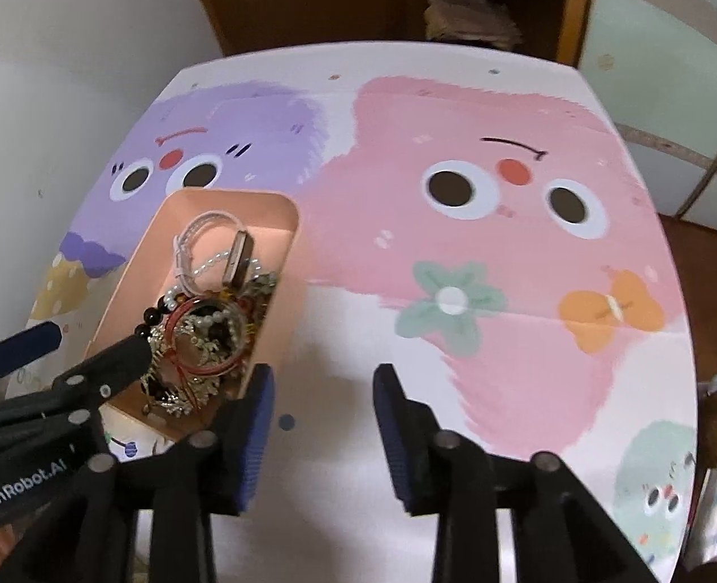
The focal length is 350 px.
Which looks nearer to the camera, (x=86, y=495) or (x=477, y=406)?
(x=86, y=495)

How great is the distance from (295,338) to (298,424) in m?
0.059

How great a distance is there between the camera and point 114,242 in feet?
0.963

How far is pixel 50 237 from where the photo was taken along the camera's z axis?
2.019 feet

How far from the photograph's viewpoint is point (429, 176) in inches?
11.38

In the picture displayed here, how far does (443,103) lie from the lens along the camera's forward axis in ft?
1.110

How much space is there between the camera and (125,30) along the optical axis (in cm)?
67.8

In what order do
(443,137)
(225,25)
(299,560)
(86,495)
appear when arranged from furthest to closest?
(225,25) → (443,137) → (299,560) → (86,495)

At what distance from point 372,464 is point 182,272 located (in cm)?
18.9

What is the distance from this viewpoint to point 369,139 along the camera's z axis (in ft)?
1.041

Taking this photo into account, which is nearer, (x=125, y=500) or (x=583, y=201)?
(x=125, y=500)

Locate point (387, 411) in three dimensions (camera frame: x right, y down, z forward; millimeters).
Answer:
(9, 36, 100)

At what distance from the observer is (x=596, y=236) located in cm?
24.9

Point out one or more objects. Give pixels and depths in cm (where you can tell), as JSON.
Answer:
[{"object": "tray", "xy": [291, 232]}, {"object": "round table", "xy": [491, 324], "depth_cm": 22.6}, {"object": "jewelry", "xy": [203, 329], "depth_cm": 22.3}]

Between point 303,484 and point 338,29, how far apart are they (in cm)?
158.5

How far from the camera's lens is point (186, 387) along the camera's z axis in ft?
0.643

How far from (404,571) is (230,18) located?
177.0 cm

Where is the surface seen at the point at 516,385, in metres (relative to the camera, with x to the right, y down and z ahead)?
(0.104, 0.061, 0.205)
